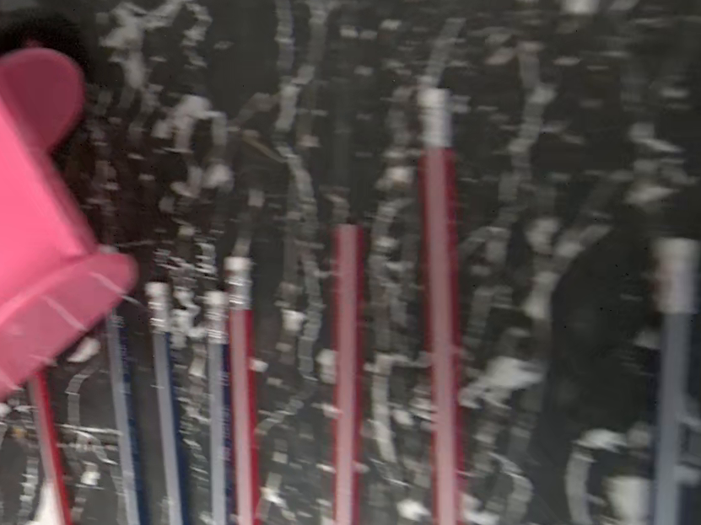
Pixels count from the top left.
From the viewpoint of this photo, the spot at pixel column 154, row 480 is 0.215 meters away.
The spot at pixel column 252, row 202 is at a depth of 0.229 meters.
Seen from the camera, the spot at pixel column 176, row 372 lies at a depth of 0.222 meters.
From the lens, the spot at pixel column 505, row 126 is about 0.217 meters away.
The camera is separated from the spot at pixel column 400, row 227 by 0.217 meters.
